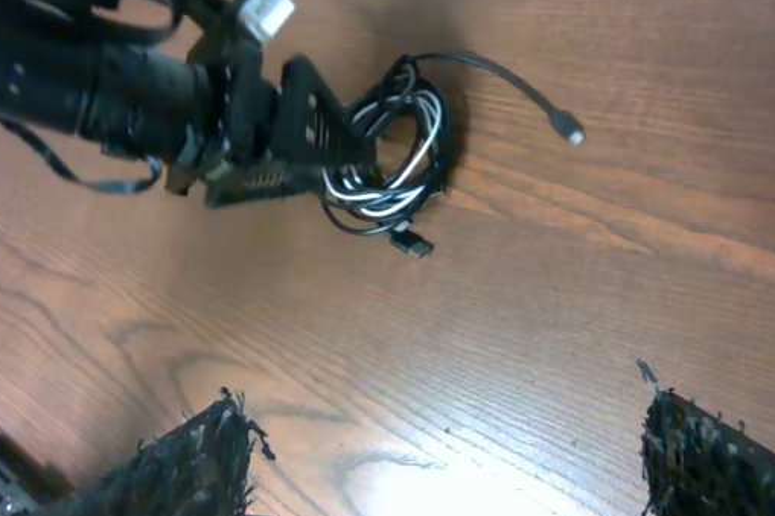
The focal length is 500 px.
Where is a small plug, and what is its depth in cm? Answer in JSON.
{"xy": [567, 125], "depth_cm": 35.3}
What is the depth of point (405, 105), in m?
0.389
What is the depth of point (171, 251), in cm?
50.4
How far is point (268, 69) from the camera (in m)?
0.495
